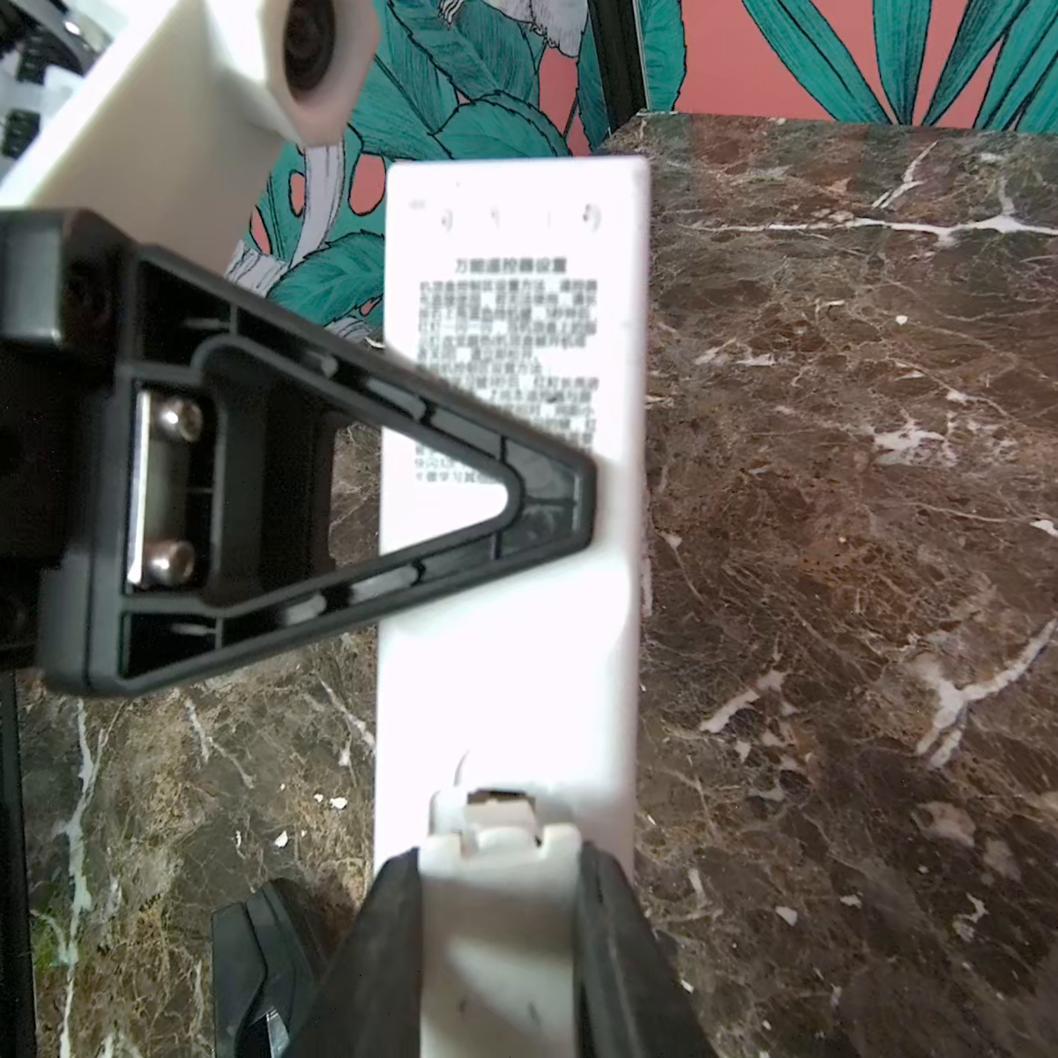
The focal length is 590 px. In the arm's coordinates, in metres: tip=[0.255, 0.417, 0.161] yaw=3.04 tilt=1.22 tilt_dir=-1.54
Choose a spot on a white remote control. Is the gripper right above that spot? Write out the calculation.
White remote control: at (513, 642)
Spot straight below the gripper: (485, 887)
Gap right in the image ~ 0.011 m
Gap up in the image ~ 0.033 m
Image right, in the arm's axes = (cos(yaw), sin(yaw)) = (cos(3.04), sin(3.04)) = (-0.995, 0.101)
Image up, in the arm's axes = (-sin(yaw), cos(yaw)) = (-0.101, -0.995)
Move = gap right * image right + gap up * image up = 0.011 * (-0.995, 0.101) + 0.033 * (-0.101, -0.995) = (-0.014, -0.032) m
Target = tip + move = (0.255, 0.417) + (-0.014, -0.032) = (0.241, 0.385) m
Length of the move = sqrt((-0.014)**2 + (-0.032)**2) = 0.035 m
Lined up (within 0.02 m)? 0.035 >= 0.02, so no
